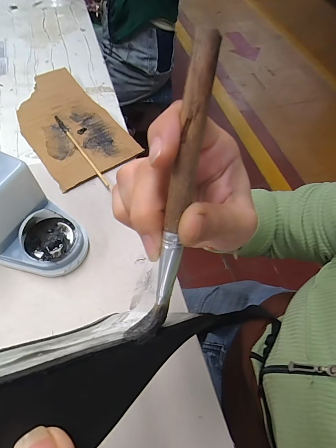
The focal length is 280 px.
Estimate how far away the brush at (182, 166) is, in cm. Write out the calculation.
Edges: (216, 29), (142, 340)
Physical size parallel to the image plane ≈ 14.4 cm
Size in the image = √((216 - 142)² + (340 - 29)²) = 320 px
Depth = focal length × physical size / size in the image = 280 × 14.4 / 320 = 12.6 cm
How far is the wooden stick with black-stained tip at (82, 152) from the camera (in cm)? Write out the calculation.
Edges: (54, 116), (110, 189)
Physical size parallel to the image plane ≈ 15.2 cm
Size in the image = √((110 - 54)² + (189 - 116)²) = 92 px
Depth = focal length × physical size / size in the image = 280 × 15.2 / 92 = 46.3 cm
